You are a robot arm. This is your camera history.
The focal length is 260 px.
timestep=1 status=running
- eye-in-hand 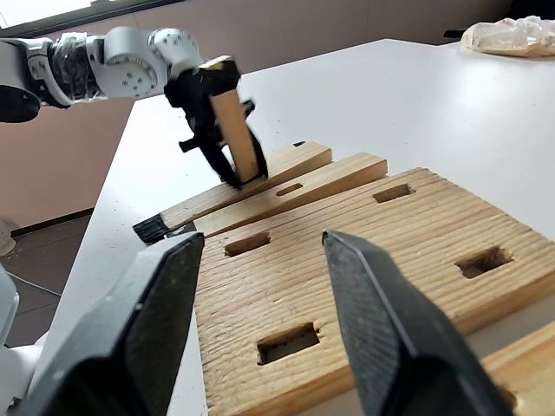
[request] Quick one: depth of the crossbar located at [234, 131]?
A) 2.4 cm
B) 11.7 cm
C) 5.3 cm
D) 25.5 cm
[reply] D
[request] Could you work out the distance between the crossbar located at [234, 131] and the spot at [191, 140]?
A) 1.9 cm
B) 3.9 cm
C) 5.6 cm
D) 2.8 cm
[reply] C
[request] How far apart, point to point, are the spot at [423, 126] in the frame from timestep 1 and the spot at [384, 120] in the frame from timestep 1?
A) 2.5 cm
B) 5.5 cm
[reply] B
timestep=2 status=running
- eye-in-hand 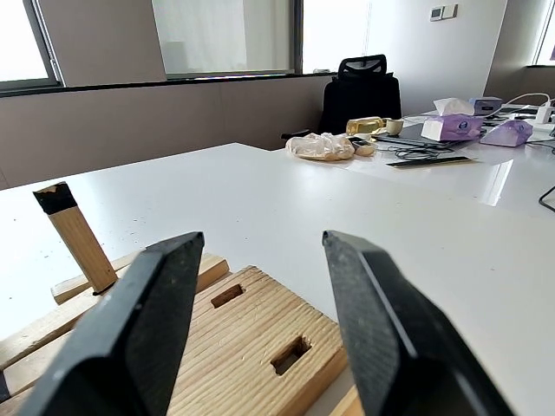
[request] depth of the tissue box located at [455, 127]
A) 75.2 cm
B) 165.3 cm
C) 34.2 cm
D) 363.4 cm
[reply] A
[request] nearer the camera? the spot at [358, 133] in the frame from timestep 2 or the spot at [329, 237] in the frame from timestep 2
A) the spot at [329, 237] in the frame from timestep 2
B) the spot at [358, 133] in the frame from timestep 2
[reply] A
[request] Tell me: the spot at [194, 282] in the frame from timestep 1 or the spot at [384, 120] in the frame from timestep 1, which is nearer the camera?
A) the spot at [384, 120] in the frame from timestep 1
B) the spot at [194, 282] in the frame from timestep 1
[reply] B
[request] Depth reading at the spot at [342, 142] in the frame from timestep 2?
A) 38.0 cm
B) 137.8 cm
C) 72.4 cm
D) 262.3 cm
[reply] C
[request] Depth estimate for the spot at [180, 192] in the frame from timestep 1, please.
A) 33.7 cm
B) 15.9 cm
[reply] A
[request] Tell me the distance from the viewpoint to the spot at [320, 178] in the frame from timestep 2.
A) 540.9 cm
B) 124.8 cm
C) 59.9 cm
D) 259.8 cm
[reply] C
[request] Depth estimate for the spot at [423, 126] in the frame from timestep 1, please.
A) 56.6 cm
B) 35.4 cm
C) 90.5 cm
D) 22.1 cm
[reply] B
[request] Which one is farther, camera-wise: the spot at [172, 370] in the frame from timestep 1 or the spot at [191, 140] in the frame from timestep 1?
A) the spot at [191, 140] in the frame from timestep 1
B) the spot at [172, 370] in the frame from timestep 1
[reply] A
